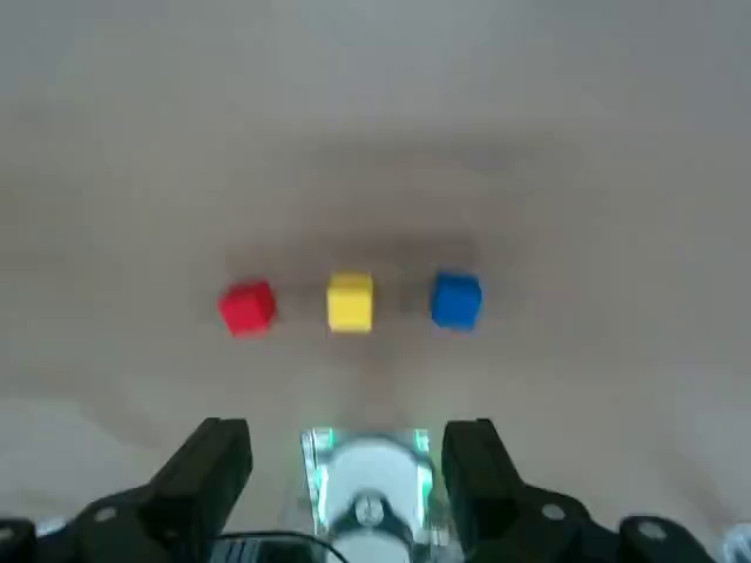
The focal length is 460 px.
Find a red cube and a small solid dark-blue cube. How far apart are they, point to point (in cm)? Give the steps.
Red cube: at (249, 304), depth ≈ 53.3 cm
Small solid dark-blue cube: at (458, 293), depth ≈ 52.2 cm
Gap across the image ≈ 24.3 cm
Depth gap = 53.3 - 52.2 = 1.1 cm
Straight-line distance = √(gap across the image² + depth gap²) = √(24.3² + 1.1²) = 24.3 cm
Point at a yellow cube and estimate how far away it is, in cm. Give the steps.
Location: (350, 290)
Opposite edges: (350, 273), (350, 331)
Size in the image = 331 - 273 = 58 px
True size ≈ 7.5 cm
Depth = focal length × true size / size in the image = 460 × 7.5 / 58 = 59.5 cm
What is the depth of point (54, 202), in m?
0.534
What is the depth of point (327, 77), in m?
0.462
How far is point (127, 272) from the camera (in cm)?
57.5
